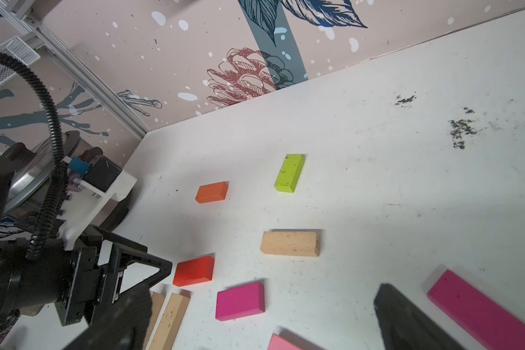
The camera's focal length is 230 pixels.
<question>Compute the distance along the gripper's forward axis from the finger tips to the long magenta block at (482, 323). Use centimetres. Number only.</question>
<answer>4.6</answer>
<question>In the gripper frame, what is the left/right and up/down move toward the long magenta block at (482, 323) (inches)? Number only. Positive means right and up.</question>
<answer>[6.6, -3.7]</answer>
